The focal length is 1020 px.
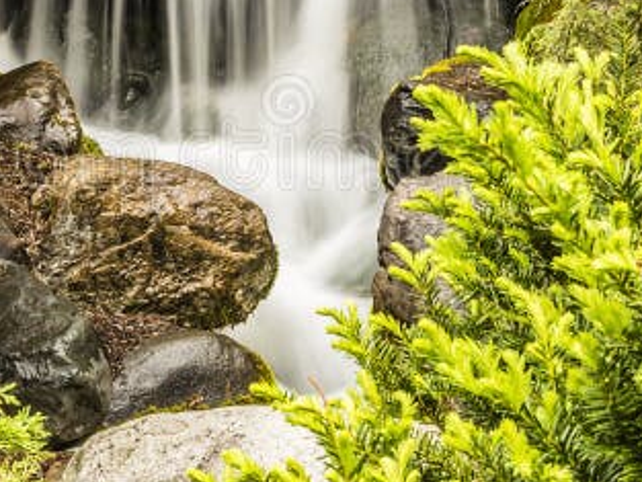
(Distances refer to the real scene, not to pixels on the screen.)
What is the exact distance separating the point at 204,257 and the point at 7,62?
3.86 m

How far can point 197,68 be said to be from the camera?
33.2 ft

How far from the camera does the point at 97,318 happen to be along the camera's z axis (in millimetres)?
6812

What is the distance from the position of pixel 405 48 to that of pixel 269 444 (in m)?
6.81

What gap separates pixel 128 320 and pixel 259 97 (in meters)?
3.83

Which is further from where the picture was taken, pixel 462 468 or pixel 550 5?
pixel 550 5

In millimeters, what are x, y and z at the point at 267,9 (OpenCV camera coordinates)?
(-531, -2333, 10181)

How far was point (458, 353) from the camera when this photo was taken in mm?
1453

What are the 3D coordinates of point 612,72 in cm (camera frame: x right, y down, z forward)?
(130, -77, 485)

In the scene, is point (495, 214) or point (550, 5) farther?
point (550, 5)

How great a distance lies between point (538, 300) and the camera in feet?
4.80

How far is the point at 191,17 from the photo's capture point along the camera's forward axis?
10.1 metres

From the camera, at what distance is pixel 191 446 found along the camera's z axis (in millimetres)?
4056

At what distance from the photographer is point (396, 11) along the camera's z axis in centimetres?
1020

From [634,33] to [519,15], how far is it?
14.3 ft

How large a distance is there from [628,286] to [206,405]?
16.6 ft

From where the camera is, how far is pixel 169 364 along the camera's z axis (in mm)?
6333

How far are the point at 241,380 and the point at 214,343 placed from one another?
0.93 ft

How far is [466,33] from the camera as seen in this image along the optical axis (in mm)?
10092

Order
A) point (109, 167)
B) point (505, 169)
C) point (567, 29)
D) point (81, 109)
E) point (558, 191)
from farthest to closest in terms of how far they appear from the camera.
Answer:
1. point (81, 109)
2. point (109, 167)
3. point (567, 29)
4. point (505, 169)
5. point (558, 191)

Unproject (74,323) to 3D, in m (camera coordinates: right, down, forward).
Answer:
(-1.48, 0.50, 6.08)

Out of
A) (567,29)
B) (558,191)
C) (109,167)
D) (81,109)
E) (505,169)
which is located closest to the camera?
(558,191)
